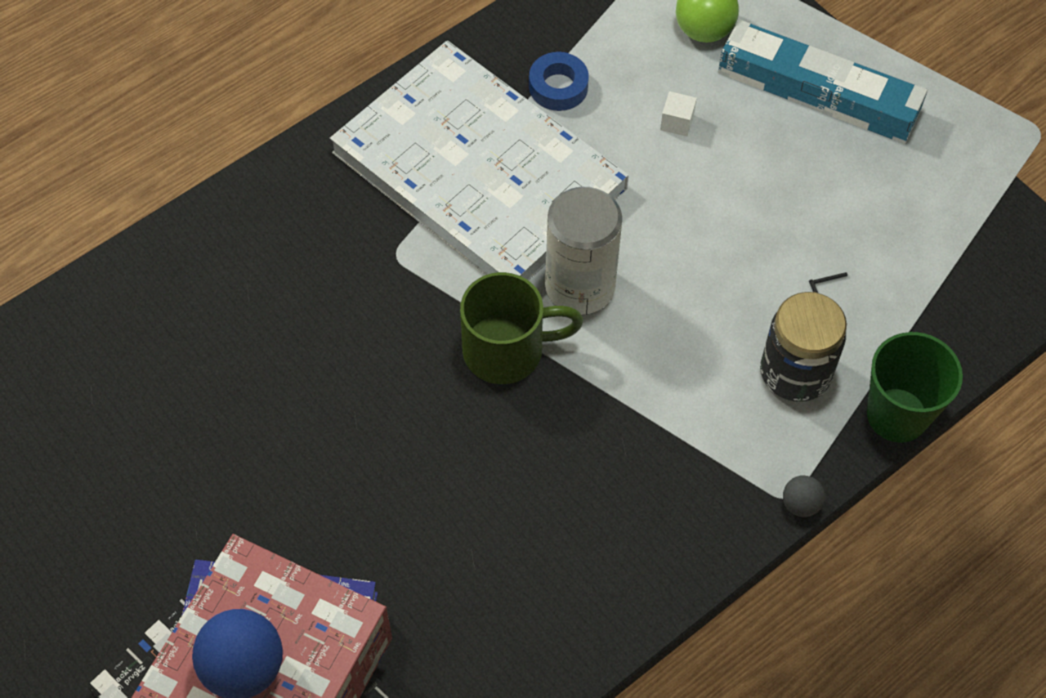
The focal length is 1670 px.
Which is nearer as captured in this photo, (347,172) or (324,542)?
(324,542)

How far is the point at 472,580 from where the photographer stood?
1436 mm

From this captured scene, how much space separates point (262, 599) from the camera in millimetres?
1301

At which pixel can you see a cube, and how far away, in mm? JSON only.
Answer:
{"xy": [678, 114], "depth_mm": 1640}

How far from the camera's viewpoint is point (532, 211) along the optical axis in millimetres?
1588

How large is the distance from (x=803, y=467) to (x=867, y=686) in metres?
0.896

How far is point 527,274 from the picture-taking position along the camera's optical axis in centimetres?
157.2

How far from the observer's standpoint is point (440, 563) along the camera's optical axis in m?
1.443

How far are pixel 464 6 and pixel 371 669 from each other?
1.734 m

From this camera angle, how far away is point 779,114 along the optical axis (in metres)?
1.675

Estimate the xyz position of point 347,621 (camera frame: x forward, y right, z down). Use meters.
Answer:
(1.292, -0.135, 0.211)

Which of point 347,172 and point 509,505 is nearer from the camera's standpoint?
point 509,505

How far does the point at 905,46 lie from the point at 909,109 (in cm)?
124.2

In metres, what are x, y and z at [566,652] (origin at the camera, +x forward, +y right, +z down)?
(1.405, 0.037, 0.255)

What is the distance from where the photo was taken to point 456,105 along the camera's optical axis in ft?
5.406

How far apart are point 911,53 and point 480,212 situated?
1.452 metres

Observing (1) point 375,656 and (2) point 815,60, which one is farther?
(2) point 815,60

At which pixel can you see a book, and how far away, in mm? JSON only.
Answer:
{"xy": [472, 160], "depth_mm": 1616}

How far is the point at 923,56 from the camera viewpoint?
2807mm
